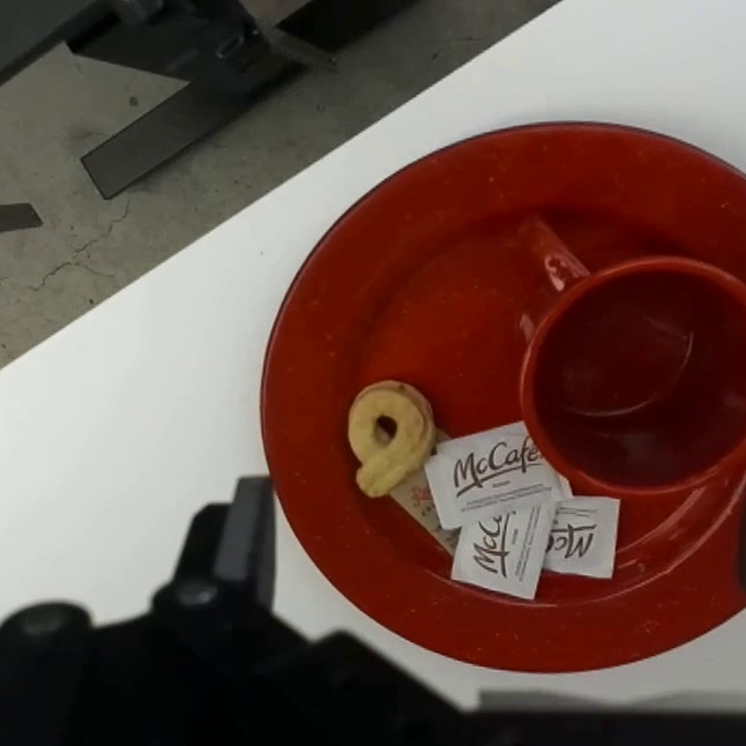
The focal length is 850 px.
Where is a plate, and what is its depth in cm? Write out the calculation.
Position in the image: (551, 636)
Opposite edges: (374, 618), (737, 169)
Size in the image = sqrt((737 - 374)^2 + (618 - 169)^2) = 577 px
Real size: about 27.6 cm
Depth = focal length * real size / size in the image = 850 * 27.6 / 577 = 40.7 cm
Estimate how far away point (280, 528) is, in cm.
45.8
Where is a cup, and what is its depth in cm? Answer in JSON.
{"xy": [654, 375], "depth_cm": 40.3}
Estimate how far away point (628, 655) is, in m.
0.441
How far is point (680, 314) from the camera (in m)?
0.388
